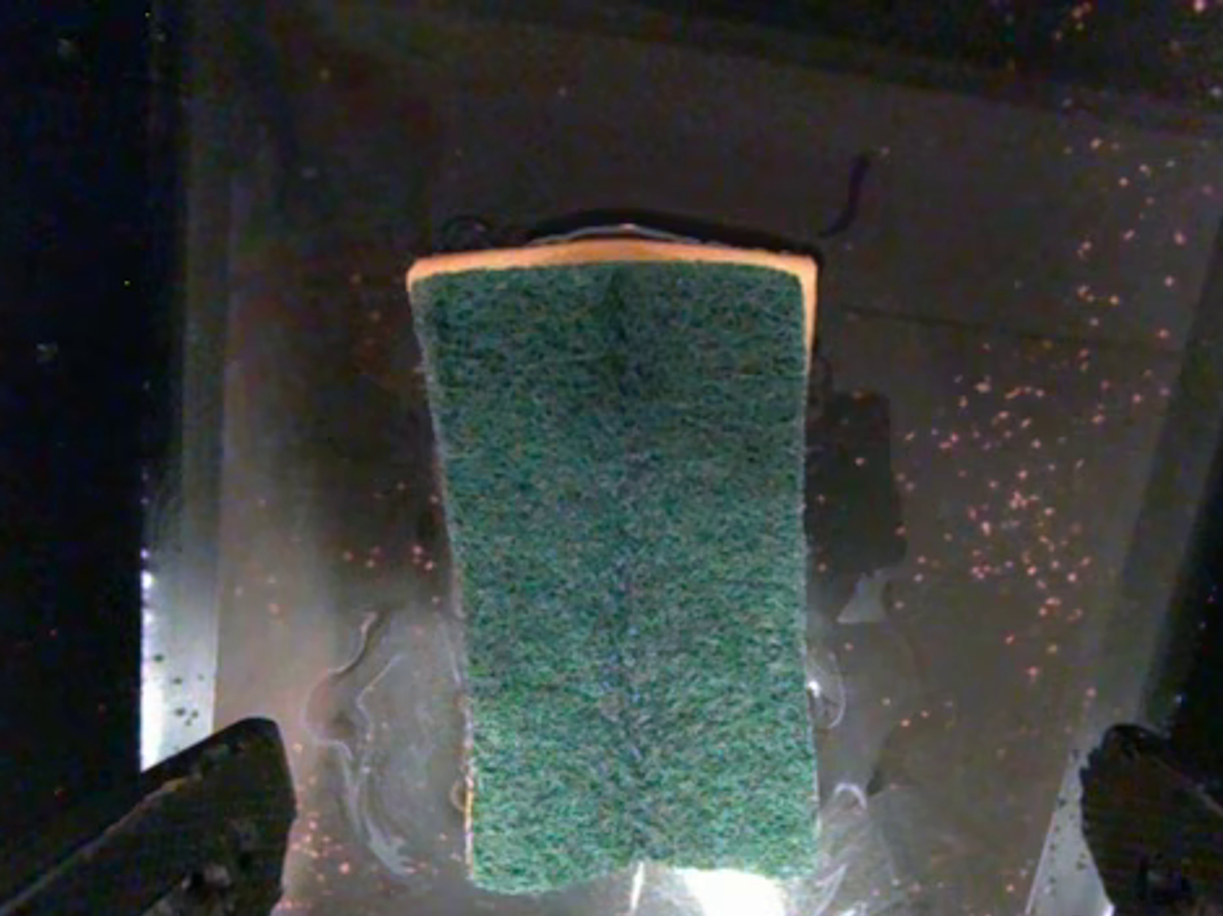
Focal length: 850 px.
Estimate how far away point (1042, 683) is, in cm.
14.9
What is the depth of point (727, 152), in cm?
12.6
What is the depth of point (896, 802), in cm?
15.4
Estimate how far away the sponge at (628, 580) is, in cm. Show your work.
Real size ~ 8.8 cm
Endpoints: (608, 231), (645, 862)
Apparent size = sqrt((645 - 608)**2 + (862 - 231)**2) = 632 px
Distance = focal length * real size / apparent size = 850 * 8.8 / 632 = 11.8 cm
